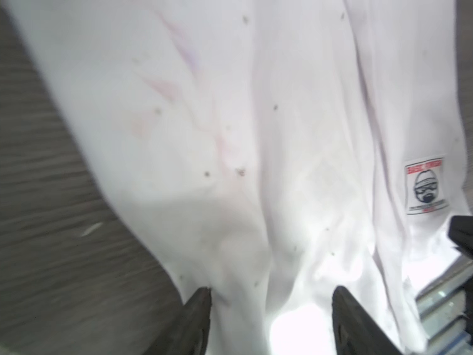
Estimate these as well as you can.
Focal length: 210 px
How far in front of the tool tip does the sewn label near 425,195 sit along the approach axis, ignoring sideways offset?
about 7.5 centimeters
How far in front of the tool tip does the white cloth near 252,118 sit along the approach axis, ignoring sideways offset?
about 4.1 centimeters
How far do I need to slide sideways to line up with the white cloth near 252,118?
left: 0.6 centimeters
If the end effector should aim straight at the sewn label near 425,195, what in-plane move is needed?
right: 12.1 centimeters, up: 0.8 centimeters
